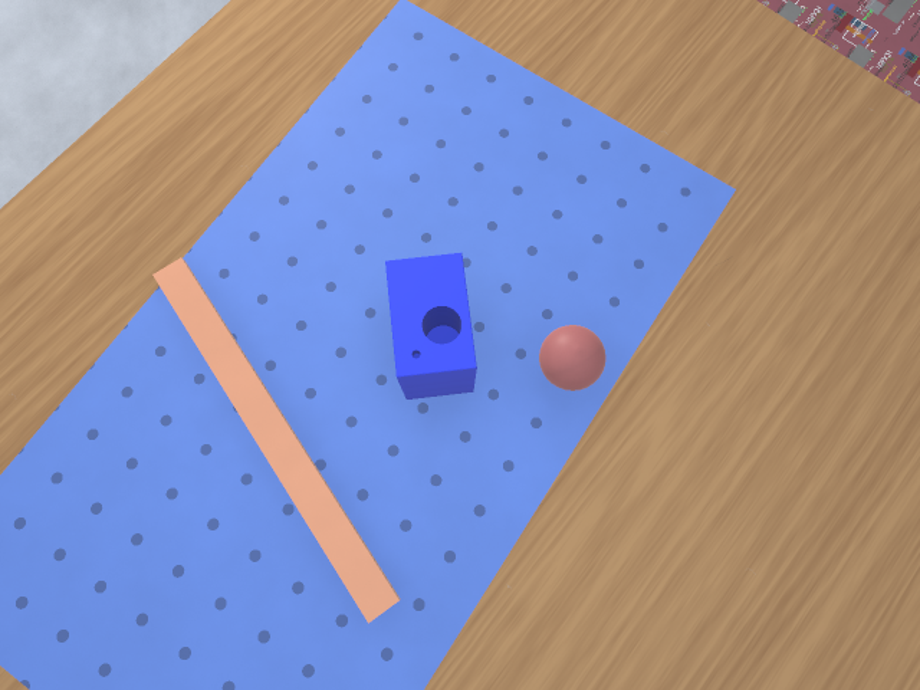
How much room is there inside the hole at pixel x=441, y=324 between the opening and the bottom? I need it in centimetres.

4.1 centimetres

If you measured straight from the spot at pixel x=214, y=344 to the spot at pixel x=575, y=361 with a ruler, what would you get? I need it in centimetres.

24.0 centimetres

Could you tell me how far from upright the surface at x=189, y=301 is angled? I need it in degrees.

90 degrees

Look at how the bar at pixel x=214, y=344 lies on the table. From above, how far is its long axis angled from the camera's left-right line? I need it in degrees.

55 degrees

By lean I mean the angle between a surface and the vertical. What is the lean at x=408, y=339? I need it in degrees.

90 degrees

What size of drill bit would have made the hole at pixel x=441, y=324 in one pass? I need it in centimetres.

2.3 centimetres

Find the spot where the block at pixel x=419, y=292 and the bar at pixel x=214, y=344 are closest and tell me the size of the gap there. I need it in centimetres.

7.3 centimetres

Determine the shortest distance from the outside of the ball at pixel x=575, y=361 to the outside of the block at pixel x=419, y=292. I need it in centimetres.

4.4 centimetres

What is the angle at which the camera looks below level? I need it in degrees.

76 degrees

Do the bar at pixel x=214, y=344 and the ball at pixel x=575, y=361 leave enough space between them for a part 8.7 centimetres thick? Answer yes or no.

Yes

